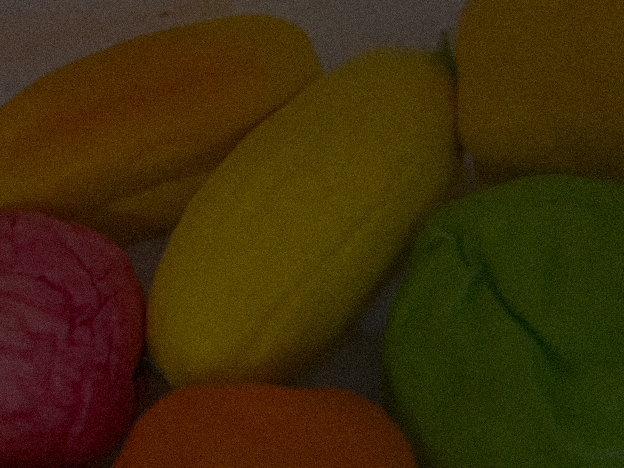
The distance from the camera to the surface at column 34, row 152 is 6.6 in.
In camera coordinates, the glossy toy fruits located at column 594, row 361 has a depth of 5.1 in.
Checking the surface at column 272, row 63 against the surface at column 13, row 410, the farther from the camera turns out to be the surface at column 272, row 63.
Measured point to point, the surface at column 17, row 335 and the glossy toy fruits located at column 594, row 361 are 4.4 in apart.
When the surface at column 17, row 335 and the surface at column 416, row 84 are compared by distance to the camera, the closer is the surface at column 17, row 335.
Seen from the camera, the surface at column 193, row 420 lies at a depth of 4.5 in.
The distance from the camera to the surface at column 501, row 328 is 5.3 in.
